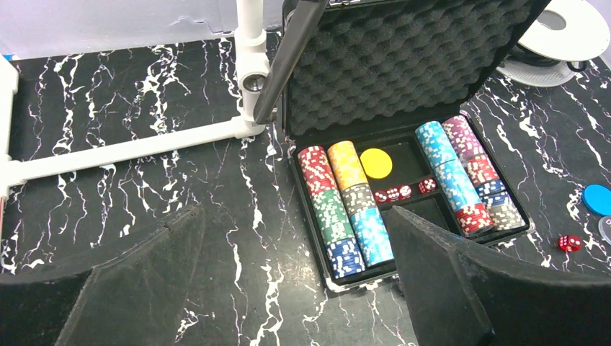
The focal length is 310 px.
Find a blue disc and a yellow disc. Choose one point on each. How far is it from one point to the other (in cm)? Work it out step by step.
Blue disc: at (596, 194), depth ≈ 47.7 cm
Yellow disc: at (376, 161), depth ≈ 46.6 cm
Gap in the image plane ≈ 34.9 cm
Depth gap = 47.7 - 46.6 = 1.1 cm
Straight-line distance = √(gap in the image plane² + depth gap²) = √(34.9² + 1.1²) = 34.9 cm
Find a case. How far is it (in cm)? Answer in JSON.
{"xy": [380, 65], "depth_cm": 37.2}
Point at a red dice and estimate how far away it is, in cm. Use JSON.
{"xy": [569, 241], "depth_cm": 43.0}
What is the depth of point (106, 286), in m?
0.075
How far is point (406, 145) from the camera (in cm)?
48.9
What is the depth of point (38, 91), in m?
0.500
